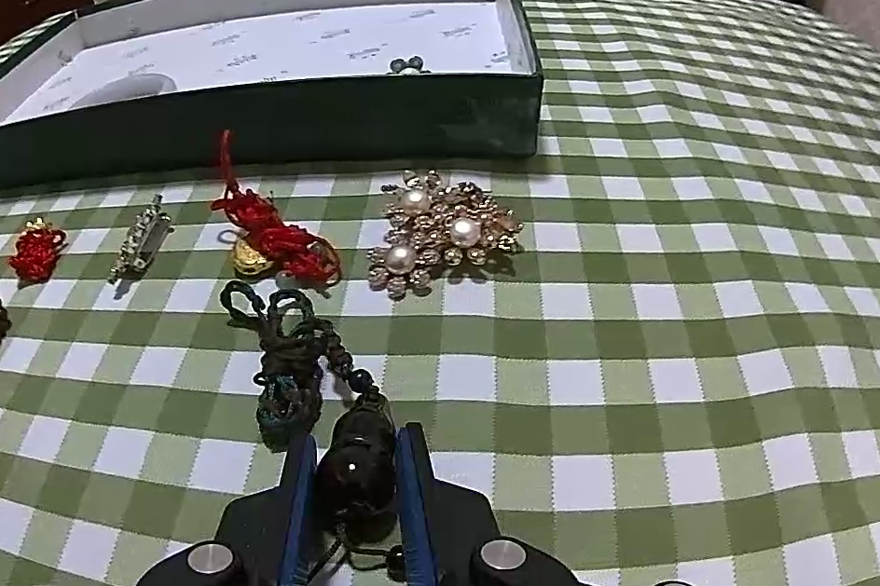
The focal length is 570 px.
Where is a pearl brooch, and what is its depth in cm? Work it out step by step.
Position in the image: (441, 232)
Edges: (383, 236), (518, 236)
Apparent size = 518 - 383 = 135 px
True size ~ 4.3 cm
Distance from the camera = focal length * true size / apparent size = 570 * 4.3 / 135 = 18.2 cm
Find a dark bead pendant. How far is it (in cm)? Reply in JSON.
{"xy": [355, 475], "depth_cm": 10.8}
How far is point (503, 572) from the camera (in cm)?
7.1
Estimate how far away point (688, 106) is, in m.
0.232
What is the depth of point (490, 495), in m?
0.122
